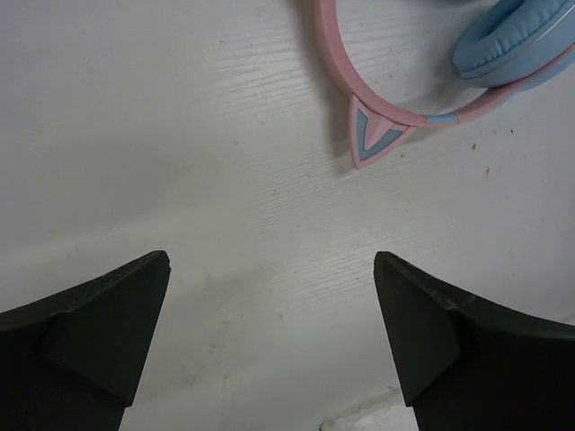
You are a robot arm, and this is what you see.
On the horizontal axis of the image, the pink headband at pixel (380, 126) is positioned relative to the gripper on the right.
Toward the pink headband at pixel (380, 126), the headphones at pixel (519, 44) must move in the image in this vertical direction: down.
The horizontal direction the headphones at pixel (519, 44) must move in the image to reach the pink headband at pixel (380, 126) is left.
